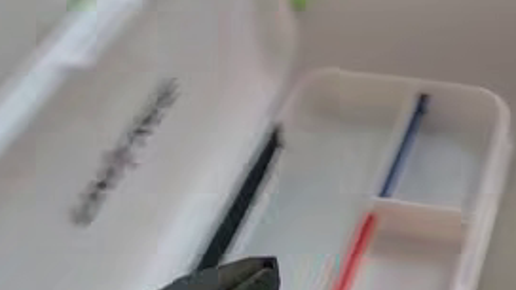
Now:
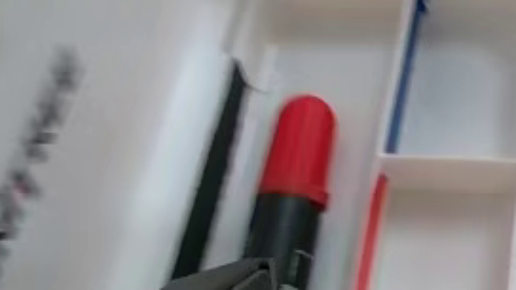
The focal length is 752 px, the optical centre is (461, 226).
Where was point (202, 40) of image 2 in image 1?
[254, 104]
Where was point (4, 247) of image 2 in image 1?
[104, 193]
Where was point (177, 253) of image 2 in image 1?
[203, 250]
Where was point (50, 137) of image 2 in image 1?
[147, 132]
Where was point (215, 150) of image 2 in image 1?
[247, 183]
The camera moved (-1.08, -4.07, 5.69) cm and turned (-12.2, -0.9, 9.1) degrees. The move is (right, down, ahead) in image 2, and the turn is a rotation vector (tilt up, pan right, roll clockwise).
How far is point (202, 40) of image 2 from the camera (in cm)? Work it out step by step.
Match in image 1: (254, 104)
Lens distortion: small
Without the rotation = (254, 104) rotated by (12.2, 0.9, -9.1) degrees = (225, -31)
Disparity in y = -31 − 40 = -71 px
Pixels from centre = -31 − 226 = -257 px
Depth = (focal length × move down − pixels from centre × move ahead) ÷ disparity = (752 × (-4.07) − (-257) × 5.69) ÷ (-71) = (-3060.64 − (-1462.33)) ÷ (-71) = -1598.31 ÷ (-71) = 22.5 cm
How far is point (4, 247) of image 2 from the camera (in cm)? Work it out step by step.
Match in image 1: (104, 193)
Lens distortion: too large to triangulate
Estimated depth ≈ 14.9 cm
